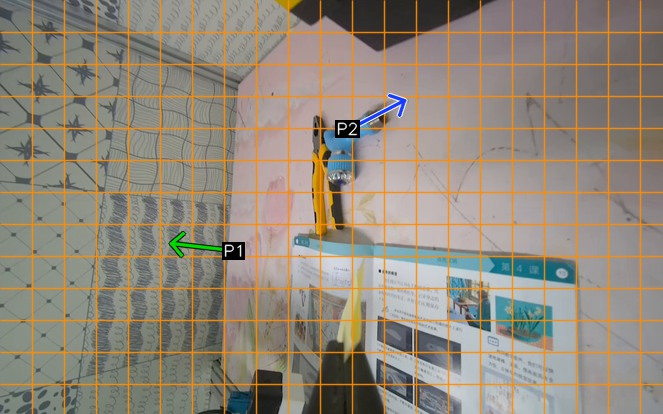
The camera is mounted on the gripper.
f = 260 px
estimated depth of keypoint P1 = 25.8 inches
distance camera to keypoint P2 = 11.9 inches
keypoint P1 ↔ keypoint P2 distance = 24.9 inches
